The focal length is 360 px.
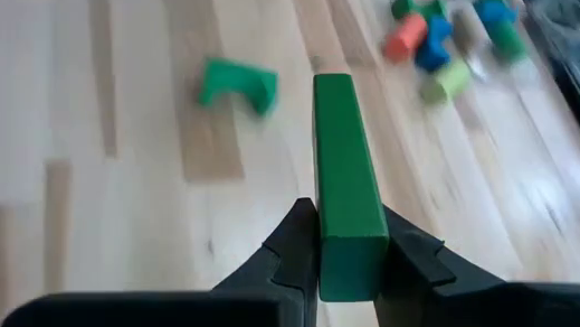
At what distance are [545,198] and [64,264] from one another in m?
0.469

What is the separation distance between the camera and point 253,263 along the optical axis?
69 millimetres

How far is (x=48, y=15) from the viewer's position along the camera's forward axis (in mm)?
288

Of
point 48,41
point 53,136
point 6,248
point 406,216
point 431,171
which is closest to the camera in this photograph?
point 6,248

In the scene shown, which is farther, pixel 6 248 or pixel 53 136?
pixel 53 136

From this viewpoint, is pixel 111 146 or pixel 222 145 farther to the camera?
pixel 222 145

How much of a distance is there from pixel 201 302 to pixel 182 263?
0.753 feet

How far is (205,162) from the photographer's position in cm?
28.4

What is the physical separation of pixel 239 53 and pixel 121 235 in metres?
0.187

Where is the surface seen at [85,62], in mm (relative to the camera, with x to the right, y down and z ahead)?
(-157, -78, 283)

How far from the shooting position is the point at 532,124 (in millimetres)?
450

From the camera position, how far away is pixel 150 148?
0.274 metres

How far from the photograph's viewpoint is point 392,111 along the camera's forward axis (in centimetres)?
37.5

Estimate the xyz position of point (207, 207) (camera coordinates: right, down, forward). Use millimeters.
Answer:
(-60, 32, 270)

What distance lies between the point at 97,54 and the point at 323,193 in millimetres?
274

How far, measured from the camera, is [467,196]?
0.363m

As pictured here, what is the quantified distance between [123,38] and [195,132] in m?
0.101

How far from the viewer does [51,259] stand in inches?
8.91

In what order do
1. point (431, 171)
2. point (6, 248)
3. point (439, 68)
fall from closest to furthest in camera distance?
1. point (6, 248)
2. point (431, 171)
3. point (439, 68)

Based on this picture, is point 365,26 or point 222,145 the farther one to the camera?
point 365,26

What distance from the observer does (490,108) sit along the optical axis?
0.433m

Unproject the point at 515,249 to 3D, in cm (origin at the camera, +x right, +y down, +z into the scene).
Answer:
(22.9, 8.7, 35.6)

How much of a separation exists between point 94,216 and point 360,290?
0.705 ft
